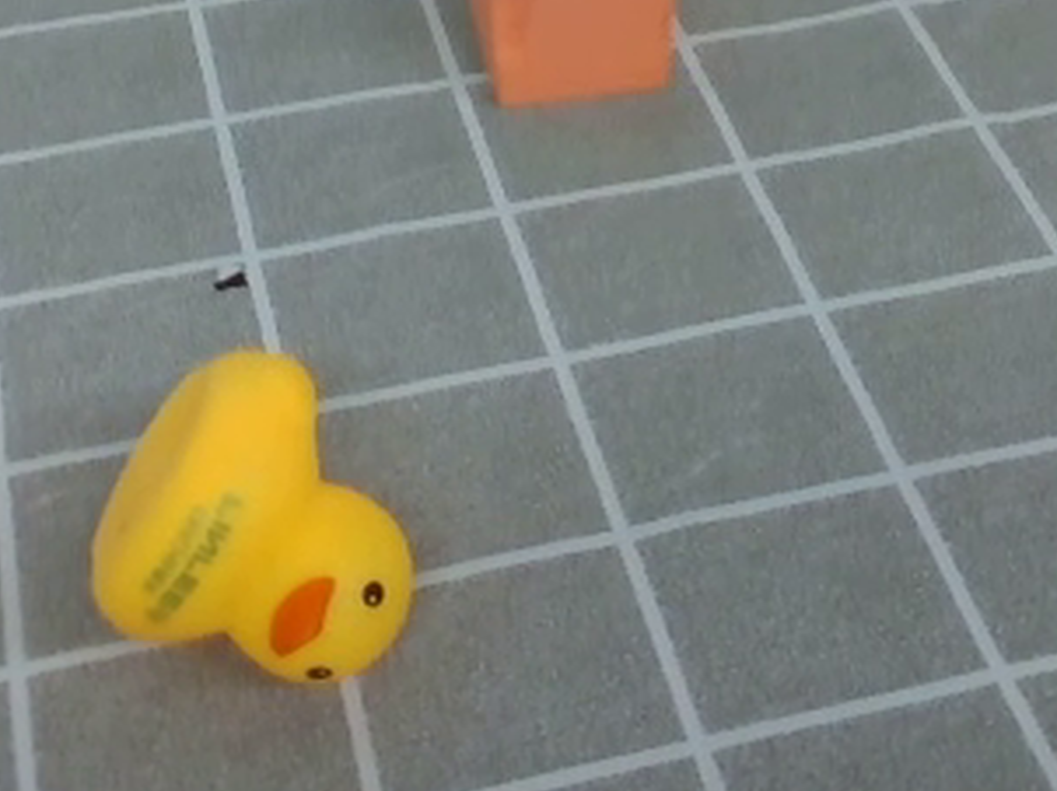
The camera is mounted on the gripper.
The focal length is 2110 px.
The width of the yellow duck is 0.05 metres.
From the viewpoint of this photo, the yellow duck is 0.31 metres away.
